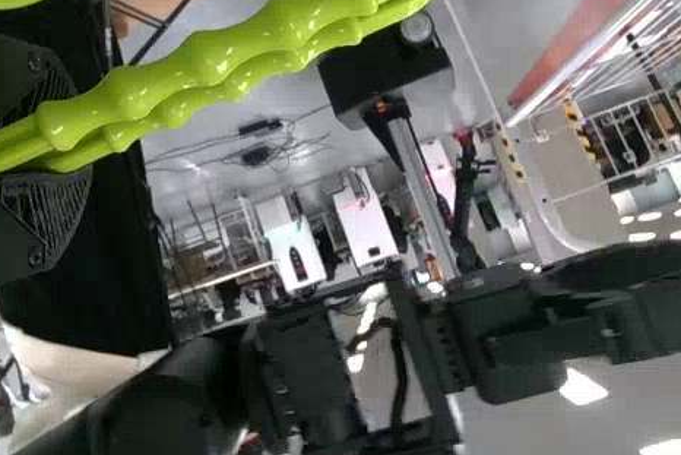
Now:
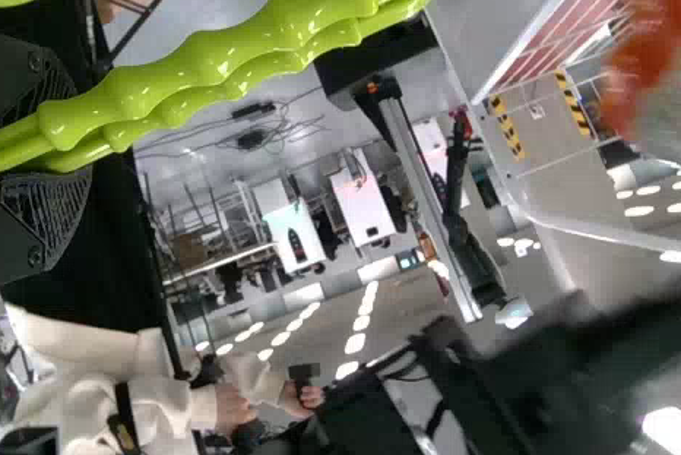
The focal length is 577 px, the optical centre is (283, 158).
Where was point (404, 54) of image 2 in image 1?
[415, 75]
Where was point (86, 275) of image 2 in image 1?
[97, 290]
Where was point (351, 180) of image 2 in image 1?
[354, 199]
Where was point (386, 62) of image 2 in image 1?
[397, 82]
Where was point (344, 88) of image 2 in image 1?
[353, 107]
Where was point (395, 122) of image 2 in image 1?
[403, 141]
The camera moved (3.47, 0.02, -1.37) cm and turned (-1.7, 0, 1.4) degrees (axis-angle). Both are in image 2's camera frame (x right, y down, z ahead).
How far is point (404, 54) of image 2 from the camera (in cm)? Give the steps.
In image 1: (415, 75)
Lens distortion: small
Without the rotation = (415, 75) rotated by (1.7, 0, -1.4) degrees = (413, 54)
Parallax in x = 413 - 404 = 9 px, too small to triangulate
Depth ≈ 251.2 cm
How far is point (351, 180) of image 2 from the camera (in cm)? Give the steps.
In image 1: (354, 199)
Lens distortion: small
Without the rotation = (354, 199) rotated by (1.7, 0, -1.4) degrees = (355, 180)
Parallax in x = 355 - 351 = 4 px, too small to triangulate
Depth ≈ 607.3 cm
